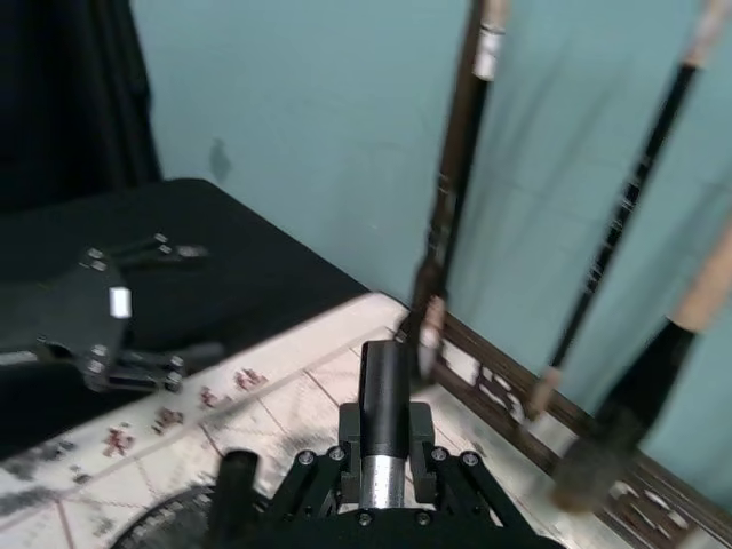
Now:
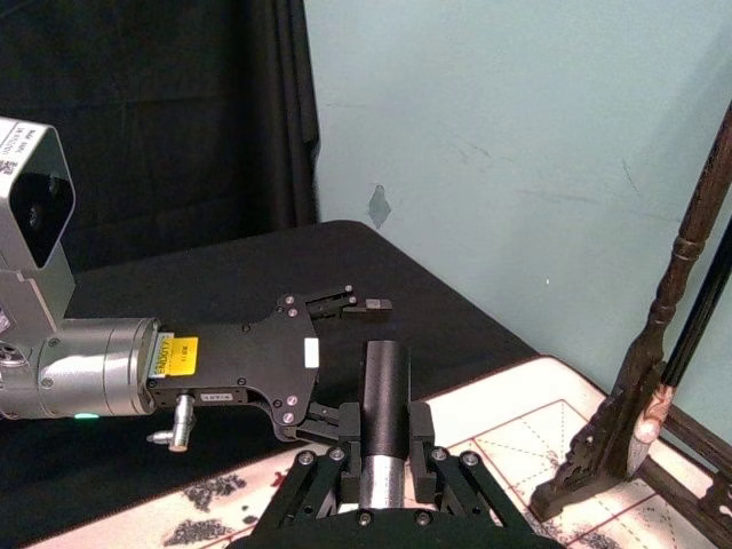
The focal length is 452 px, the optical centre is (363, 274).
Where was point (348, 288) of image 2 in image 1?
[160, 239]
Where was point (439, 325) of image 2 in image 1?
[280, 273]
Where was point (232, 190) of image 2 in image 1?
[52, 148]
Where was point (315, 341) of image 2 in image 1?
[121, 290]
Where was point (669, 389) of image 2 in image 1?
[439, 300]
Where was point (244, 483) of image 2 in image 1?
[74, 445]
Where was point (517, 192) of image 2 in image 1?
[340, 142]
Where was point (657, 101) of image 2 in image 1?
[438, 56]
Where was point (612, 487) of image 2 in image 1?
[418, 391]
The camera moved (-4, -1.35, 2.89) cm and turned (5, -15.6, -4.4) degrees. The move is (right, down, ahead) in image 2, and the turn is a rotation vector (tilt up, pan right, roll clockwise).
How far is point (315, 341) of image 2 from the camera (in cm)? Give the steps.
Match in image 1: (121, 290)
Lens distortion: small
Corrected for the turn = (121, 290) rotated by (-5, 15.6, 4.4) degrees = (260, 314)
Parallax in x = 260 − 315 = -55 px
Pixels from centre = 260 − 363 = -103 px
Depth = (focal length × move right − pixels from centre × move ahead) / parallax = (452 × (-4) − (-103) × 2.89) / (-55) = (-1808 − (-297.67)) / (-55) = -1510.33 / (-55) = 27.5 cm
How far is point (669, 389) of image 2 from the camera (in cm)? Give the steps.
Match in image 1: (439, 300)
Lens distortion: small
Corrected for the turn = (439, 300) rotated by (-5, 15.6, 4.4) degrees = (572, 356)
Parallax in x = 572 − 669 = -97 px
Pixels from centre = 572 − 363 = 209 px
Depth = (focal length × move right − pixels from centre × move ahead) / parallax = (452 × (-4) − 209 × 2.89) / (-97) = (-1808 − 604.01) / (-97) = -2412.01 / (-97) = 24.9 cm
